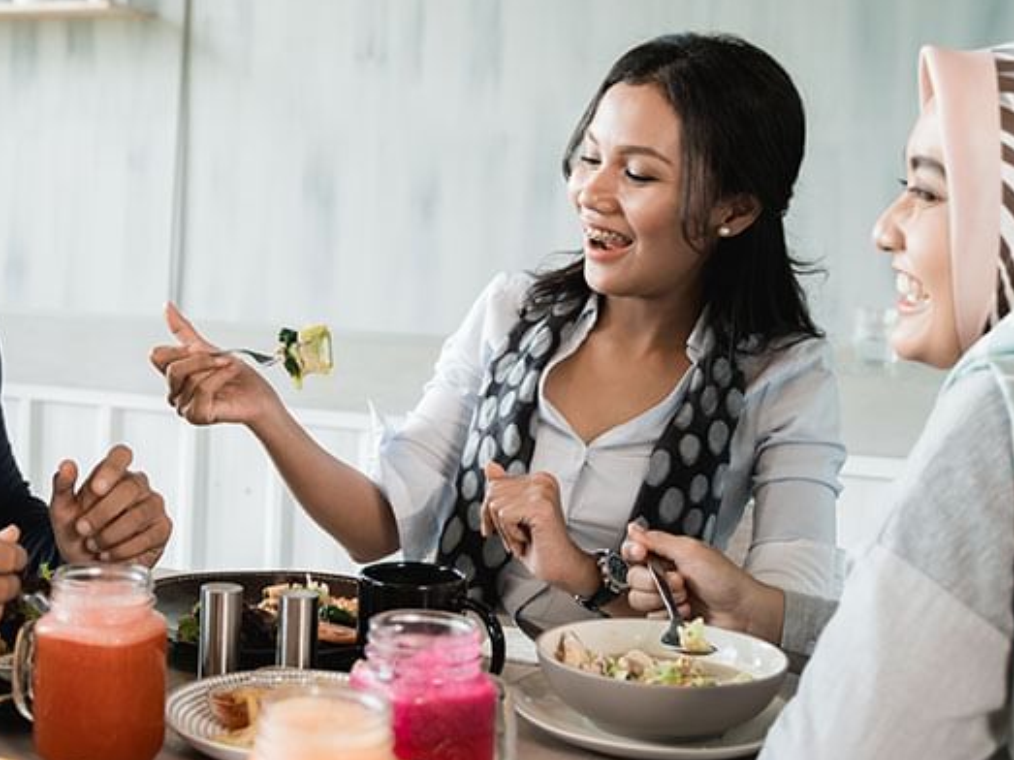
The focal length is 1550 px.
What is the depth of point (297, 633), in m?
1.468
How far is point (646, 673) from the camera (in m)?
1.353
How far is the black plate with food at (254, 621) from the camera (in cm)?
161.4
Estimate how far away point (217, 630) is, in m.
1.462
